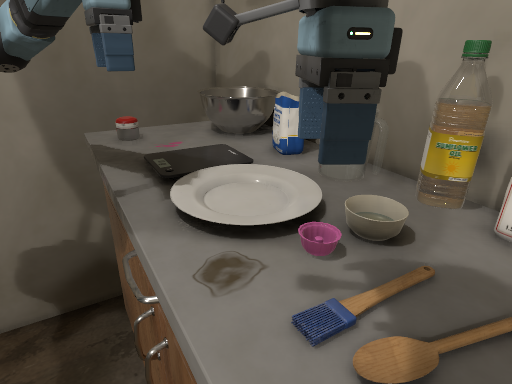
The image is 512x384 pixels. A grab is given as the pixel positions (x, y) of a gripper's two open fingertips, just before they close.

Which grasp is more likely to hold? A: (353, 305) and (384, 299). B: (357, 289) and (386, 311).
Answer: B

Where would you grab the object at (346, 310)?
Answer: [[361, 289], [388, 310]]

